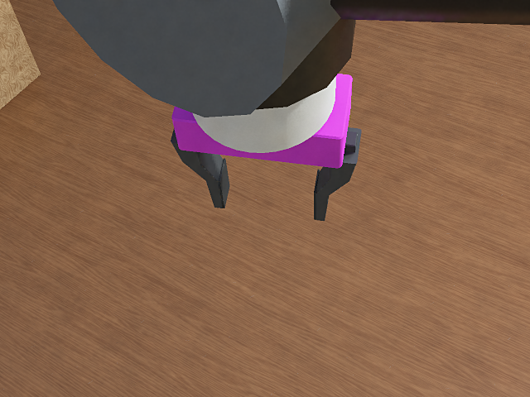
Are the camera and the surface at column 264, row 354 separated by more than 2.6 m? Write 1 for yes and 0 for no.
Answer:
0
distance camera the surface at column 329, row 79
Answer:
about 0.34 m
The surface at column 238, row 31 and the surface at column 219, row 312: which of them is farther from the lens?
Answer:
the surface at column 219, row 312
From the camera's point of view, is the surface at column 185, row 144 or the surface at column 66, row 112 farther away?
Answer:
the surface at column 66, row 112
